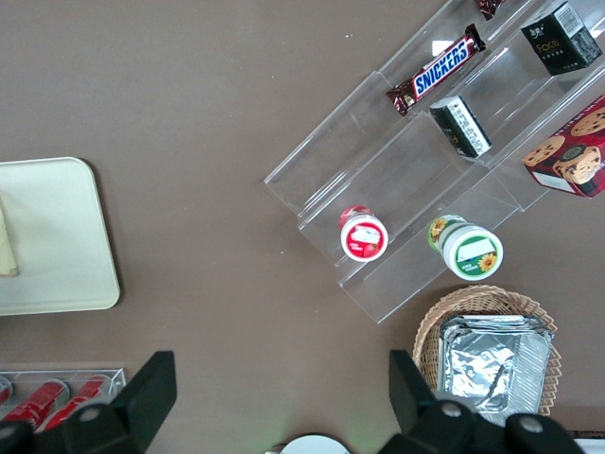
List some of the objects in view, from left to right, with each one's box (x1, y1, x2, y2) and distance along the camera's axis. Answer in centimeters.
clear plastic bin: [266, 0, 605, 322]; 56.8 cm
white and red cup: [339, 205, 389, 262]; 38.2 cm
chocolate bar: [387, 25, 485, 115]; 47.4 cm
wicker basket: [413, 286, 562, 415]; 60.8 cm
white tub with green label: [428, 215, 503, 281]; 35.0 cm
small black box: [430, 96, 491, 158]; 41.5 cm

